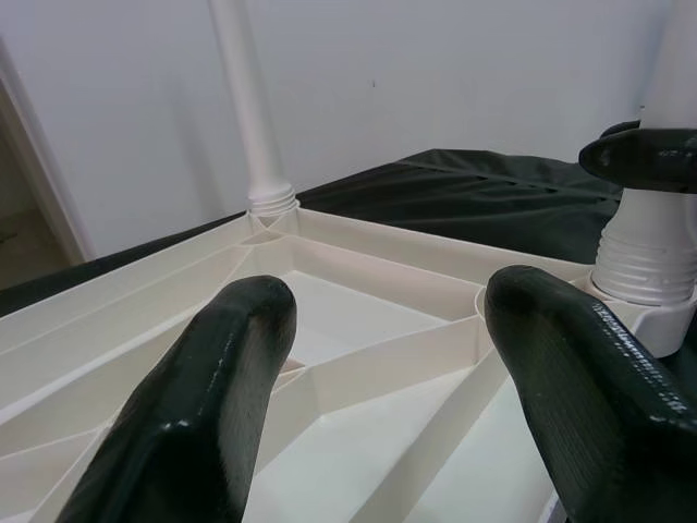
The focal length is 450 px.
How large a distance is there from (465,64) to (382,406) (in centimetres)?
74.6

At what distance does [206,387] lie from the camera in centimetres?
6.0

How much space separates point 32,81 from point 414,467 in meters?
0.591

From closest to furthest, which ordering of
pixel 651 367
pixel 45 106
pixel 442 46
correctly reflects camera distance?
pixel 651 367 → pixel 45 106 → pixel 442 46

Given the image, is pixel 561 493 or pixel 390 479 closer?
pixel 561 493

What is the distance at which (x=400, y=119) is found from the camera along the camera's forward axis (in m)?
0.805

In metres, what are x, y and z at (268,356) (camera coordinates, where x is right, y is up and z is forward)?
(-0.016, -0.018, 0.083)

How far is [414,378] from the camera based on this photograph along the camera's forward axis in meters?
0.247

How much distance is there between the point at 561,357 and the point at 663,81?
0.234m

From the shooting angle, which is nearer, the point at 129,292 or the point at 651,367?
the point at 651,367

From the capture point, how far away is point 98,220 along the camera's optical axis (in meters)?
0.590

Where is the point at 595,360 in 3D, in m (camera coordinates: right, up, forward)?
(0.035, -0.014, 0.065)

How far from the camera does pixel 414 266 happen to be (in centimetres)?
34.2

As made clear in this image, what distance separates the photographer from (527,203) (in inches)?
21.14

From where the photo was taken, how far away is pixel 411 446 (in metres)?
0.187

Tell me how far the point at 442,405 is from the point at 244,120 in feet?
1.065

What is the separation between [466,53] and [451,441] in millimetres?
774

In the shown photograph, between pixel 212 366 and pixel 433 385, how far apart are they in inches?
7.88

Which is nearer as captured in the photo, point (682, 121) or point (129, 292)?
point (682, 121)

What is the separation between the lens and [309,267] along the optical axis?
1.285 feet

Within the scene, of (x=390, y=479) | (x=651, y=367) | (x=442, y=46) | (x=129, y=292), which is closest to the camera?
(x=651, y=367)

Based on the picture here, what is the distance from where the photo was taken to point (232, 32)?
1.303 ft

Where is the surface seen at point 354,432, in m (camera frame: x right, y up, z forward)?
(0.001, -0.087, 0.227)
